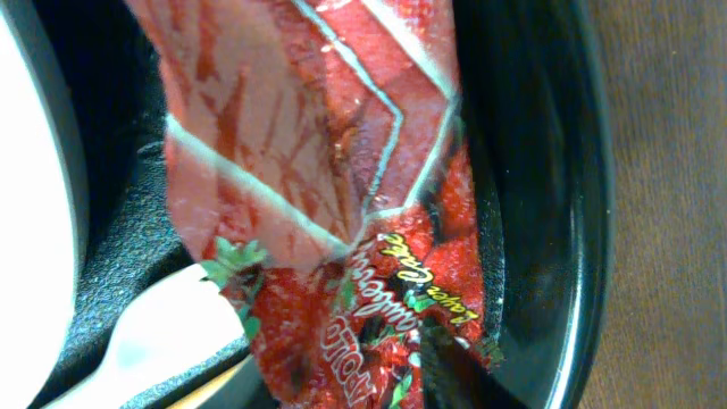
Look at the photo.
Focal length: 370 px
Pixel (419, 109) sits 6.7 centimetres from the camera.
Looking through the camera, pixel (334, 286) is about 7.1 centimetres away.
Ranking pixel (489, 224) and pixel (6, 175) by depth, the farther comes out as pixel (489, 224).
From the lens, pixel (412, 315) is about 8.1 centimetres away.
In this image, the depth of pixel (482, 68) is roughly 8.1 centimetres.
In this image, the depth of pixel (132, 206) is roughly 8.3 centimetres.
